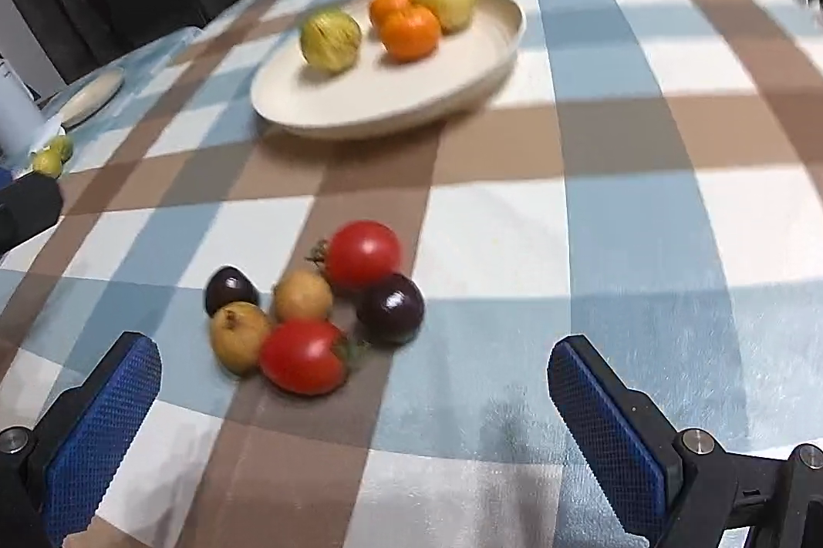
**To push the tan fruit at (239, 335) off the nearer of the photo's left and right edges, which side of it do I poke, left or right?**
right

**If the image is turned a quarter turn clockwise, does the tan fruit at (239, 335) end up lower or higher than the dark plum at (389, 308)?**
higher

